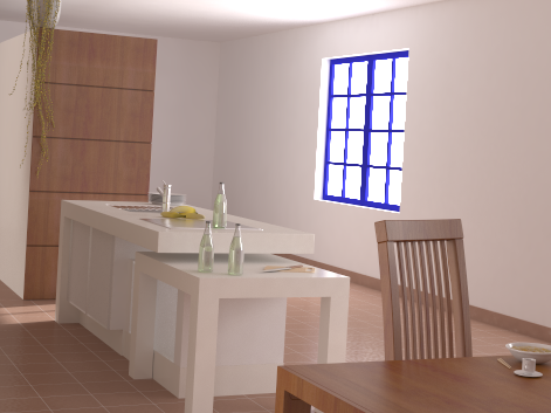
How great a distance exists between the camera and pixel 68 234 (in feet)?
22.5

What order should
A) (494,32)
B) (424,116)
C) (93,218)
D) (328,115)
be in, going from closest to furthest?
(93,218) → (494,32) → (424,116) → (328,115)

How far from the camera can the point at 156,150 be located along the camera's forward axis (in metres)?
12.9

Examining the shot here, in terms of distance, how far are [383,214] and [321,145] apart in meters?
1.54

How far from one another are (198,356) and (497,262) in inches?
144

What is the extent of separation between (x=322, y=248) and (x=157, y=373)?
5088 millimetres

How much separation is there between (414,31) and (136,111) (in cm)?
253

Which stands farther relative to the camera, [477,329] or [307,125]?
[307,125]

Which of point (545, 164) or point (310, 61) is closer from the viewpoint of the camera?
point (545, 164)

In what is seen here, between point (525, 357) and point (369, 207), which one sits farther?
point (369, 207)

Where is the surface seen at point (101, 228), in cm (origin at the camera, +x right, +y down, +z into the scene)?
(-98, 12, 594)

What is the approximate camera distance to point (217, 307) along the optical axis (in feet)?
15.0

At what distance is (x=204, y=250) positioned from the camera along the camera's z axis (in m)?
4.73

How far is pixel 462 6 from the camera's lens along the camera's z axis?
813 cm

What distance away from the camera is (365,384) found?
2239 mm

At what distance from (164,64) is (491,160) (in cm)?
614

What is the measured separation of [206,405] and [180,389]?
48 cm

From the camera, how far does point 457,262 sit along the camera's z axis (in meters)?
2.89

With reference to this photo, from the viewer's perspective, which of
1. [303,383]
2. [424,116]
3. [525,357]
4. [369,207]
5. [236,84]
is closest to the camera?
[303,383]

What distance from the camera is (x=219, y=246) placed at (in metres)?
5.08

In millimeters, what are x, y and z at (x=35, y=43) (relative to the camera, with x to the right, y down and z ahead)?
(-1750, -1191, 7626)

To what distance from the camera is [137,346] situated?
5395 mm

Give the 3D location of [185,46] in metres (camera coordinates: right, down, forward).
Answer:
(-1.13, -2.01, 12.99)
